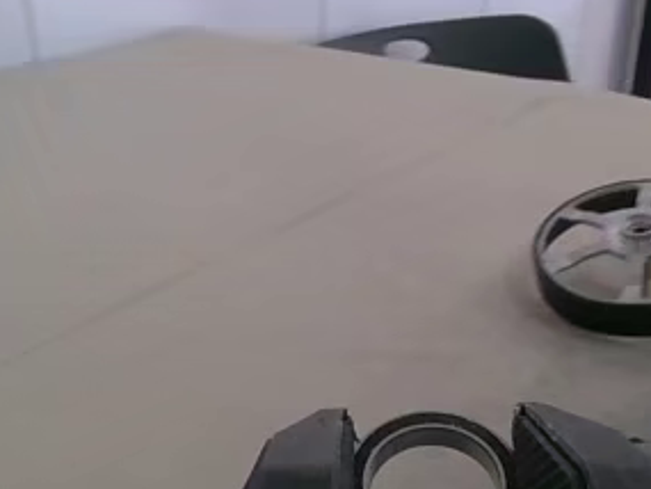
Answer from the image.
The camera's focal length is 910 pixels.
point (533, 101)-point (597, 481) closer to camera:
point (597, 481)
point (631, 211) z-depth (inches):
13.4
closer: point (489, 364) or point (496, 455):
point (496, 455)
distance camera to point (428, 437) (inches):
4.6
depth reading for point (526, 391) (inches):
11.4
